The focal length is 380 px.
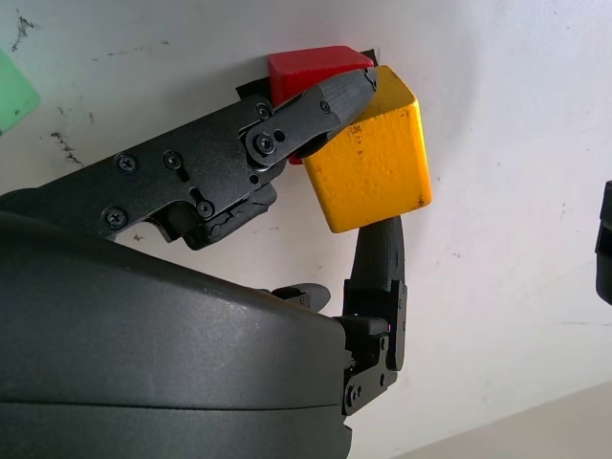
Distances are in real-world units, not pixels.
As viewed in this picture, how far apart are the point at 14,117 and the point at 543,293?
1.536 ft

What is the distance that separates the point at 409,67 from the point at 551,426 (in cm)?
61.2

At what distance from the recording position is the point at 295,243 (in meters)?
0.298

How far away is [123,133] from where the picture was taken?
21.9 cm

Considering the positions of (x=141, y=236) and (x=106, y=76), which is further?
(x=141, y=236)

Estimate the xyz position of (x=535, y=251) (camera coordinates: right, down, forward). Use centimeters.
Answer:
(21.5, 2.0, 36.3)

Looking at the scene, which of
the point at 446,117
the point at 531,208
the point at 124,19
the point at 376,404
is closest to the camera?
the point at 124,19

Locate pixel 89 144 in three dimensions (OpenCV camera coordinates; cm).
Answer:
(-13.2, -5.0, 21.9)

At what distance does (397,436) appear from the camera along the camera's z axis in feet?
1.766

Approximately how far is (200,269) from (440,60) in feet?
0.735

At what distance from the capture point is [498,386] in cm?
51.0

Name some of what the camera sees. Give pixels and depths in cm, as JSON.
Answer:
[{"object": "red block", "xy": [316, 67], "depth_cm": 17.9}]

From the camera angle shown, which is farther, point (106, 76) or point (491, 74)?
point (491, 74)

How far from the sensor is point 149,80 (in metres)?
0.206

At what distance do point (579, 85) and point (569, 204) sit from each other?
0.112 meters

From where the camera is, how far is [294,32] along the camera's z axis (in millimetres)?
209

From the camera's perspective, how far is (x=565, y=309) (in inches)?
17.07

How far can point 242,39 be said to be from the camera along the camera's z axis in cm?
20.5
